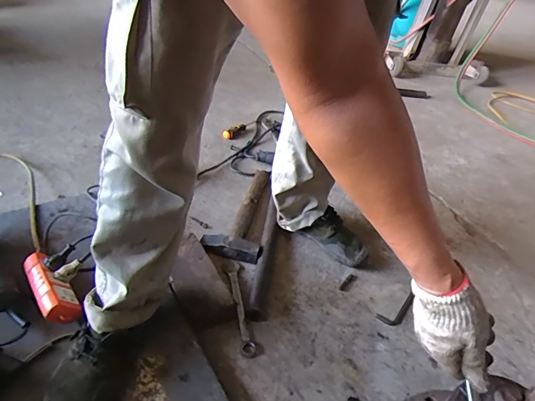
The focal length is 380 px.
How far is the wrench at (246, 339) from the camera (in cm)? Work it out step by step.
Edge pixels: (233, 261), (250, 358)
Real span across the line of sight: about 20.4 cm
Apparent span = sqrt((250 - 233)^2 + (358 - 261)^2) = 98 px
Distance from the camera = focal length * real span / apparent span = 380 * 20.4 / 98 = 79.1 cm
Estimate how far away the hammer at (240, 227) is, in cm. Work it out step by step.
Edge pixels: (261, 170), (242, 262)
Real span across the line of sight: about 24.4 cm
Apparent span = sqrt((261 - 242)^2 + (262 - 170)^2) = 94 px
Distance from the camera = focal length * real span / apparent span = 380 * 24.4 / 94 = 98.6 cm
